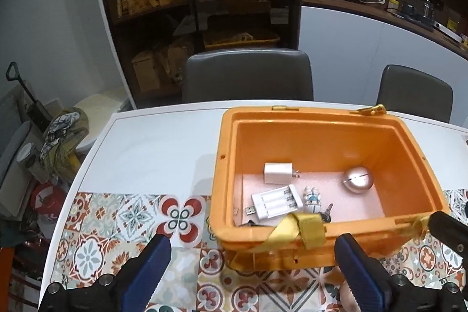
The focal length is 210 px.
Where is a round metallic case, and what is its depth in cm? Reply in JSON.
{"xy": [358, 180], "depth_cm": 34.7}
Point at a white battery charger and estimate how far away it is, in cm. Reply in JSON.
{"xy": [278, 206], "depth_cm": 33.7}
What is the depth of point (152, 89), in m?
1.024
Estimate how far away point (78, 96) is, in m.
1.163
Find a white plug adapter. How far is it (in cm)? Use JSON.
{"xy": [278, 172], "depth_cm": 34.8}
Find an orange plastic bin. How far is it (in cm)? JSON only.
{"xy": [418, 163], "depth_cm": 24.0}
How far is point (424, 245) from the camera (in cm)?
29.6
